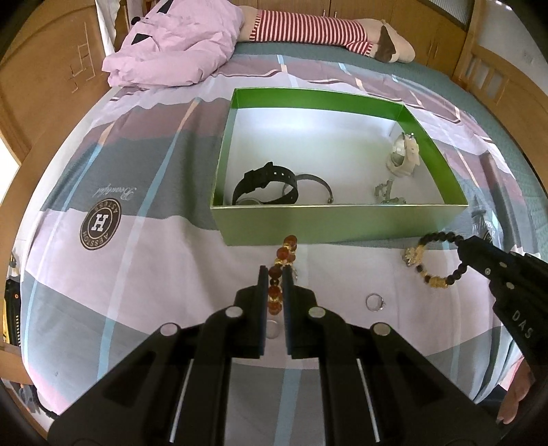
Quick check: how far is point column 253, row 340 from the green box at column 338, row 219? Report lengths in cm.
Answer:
Roughly 12.8 cm.
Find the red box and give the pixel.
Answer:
Red box not visible.
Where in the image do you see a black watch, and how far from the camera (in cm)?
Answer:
column 265, row 183, 17.6 cm
